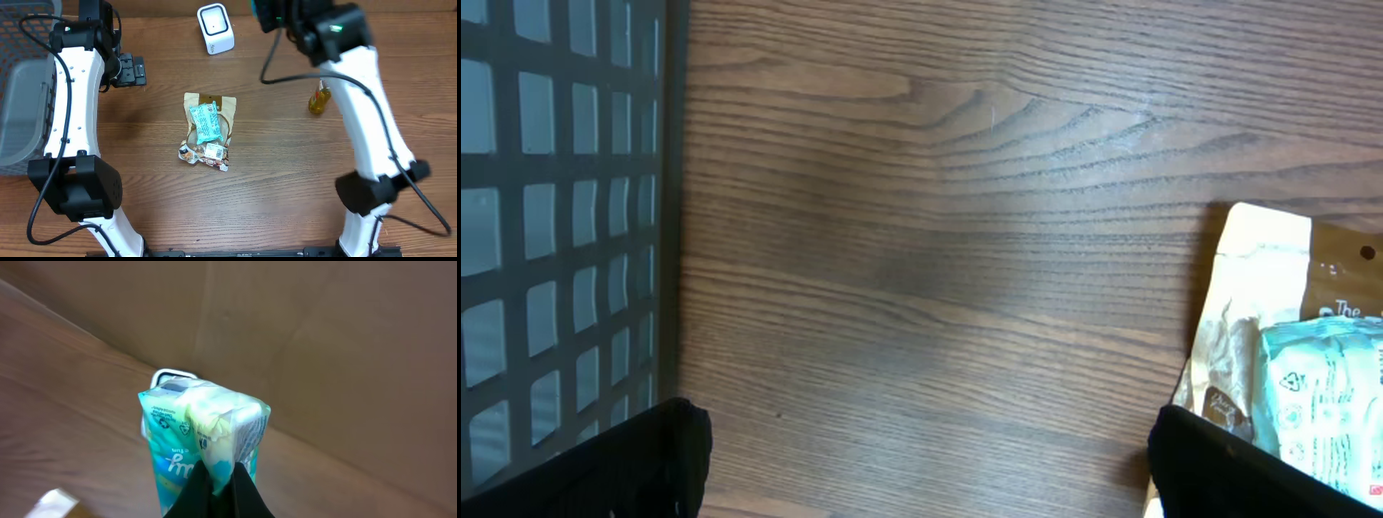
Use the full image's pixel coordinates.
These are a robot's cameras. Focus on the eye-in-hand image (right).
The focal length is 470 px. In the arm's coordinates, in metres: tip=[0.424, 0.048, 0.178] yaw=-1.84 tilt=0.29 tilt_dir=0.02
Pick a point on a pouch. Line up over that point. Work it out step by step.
Pouch: pixel (1267, 308)
Going straight down, the gripper lands at: (949, 262)
Offset right in the picture ≈ 0.164 m
Offset up in the picture ≈ -0.014 m
Picture right, in the arm's axes = (cos(yaw), sin(yaw)) = (cos(-1.84), sin(-1.84)) = (-0.266, -0.964)
Picture up, in the arm's axes = (-sin(yaw), cos(yaw)) = (0.964, -0.266)
Move = offset right × picture right + offset up × picture up = 0.164 × (-0.266, -0.964) + (-0.014) × (0.964, -0.266) = (-0.057, -0.154) m
Goal = tip + move = (0.424, 0.048) + (-0.057, -0.154) = (0.367, -0.106) m
Distance to move = √((-0.057)² + (-0.154)²) = 0.164 m
Lined up to begin with (within 0.02 m)? 0.164 ≥ 0.02, so no
